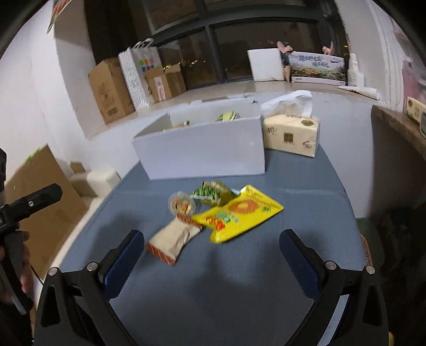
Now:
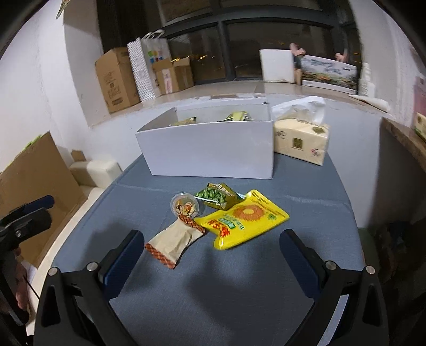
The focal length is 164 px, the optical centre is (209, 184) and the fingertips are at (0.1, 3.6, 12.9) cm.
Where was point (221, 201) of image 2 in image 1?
[216, 197]
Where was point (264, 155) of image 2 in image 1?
[256, 152]
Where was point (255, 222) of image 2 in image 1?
[249, 215]
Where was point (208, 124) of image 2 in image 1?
[200, 126]
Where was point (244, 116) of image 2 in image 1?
[233, 116]
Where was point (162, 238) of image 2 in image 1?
[161, 237]
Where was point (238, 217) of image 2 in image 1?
[232, 211]
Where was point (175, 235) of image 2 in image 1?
[173, 233]
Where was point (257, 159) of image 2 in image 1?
[249, 156]
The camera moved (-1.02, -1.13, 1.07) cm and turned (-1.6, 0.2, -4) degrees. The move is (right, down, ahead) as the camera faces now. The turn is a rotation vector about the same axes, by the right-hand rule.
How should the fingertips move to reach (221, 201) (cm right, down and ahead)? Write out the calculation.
Match in image 1: (216, 197)
Lens distortion: small
With the camera's turn undone = (216, 197) rotated by (1.6, -0.2, 4) degrees = (215, 193)
Shift in y = 193 − 201 = -8 px, too small to triangulate
Depth ≈ 25.3 cm
Right of the camera = (x − centre x) × depth / focal length = (221 − 209) × 25.3 / 164 = 1.9 cm
Down from the camera = (y − centre y) × depth / focal length = (201 − 184) × 25.3 / 164 = 2.6 cm
Offset = (right, down, depth) − fingertips = (1.9, 2.6, 25.3) − (0.1, 3.6, 12.9) = (1.8, -1.0, 12.4) cm
If I closed now, would that point be between the fingertips? no
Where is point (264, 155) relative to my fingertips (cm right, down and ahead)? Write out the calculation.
Match in image 1: (256, 152)
Lens distortion: small
With the camera's turn undone = (256, 152) rotated by (1.6, -0.2, 4) degrees = (258, 151)
Shift in x = 258 − 264 = -6 px, too small to triangulate
Depth ≈ 28.1 cm
Right of the camera ≈ 9.9 cm
Down from the camera ≈ -5.1 cm
Offset = (right, down, depth) − fingertips = (9.9, -5.1, 28.1) − (0.1, 3.6, 12.9) = (9.8, -8.7, 15.2) cm
If I closed now, would that point be between the fingertips? no
